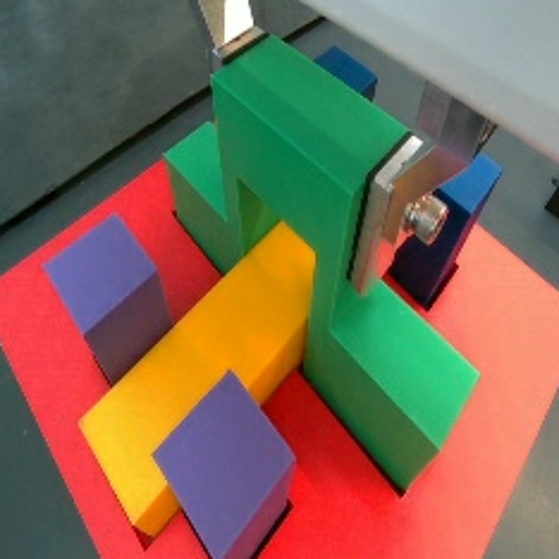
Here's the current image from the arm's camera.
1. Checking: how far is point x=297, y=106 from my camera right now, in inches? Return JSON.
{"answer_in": 4.9}
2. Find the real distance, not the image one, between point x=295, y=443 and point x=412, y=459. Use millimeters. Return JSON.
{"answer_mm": 49}
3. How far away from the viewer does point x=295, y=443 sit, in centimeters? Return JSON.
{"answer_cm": 16.5}
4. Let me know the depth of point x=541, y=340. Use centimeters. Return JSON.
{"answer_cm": 19.3}
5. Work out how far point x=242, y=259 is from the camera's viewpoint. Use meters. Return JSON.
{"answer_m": 0.174}
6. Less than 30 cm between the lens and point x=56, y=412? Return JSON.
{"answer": true}
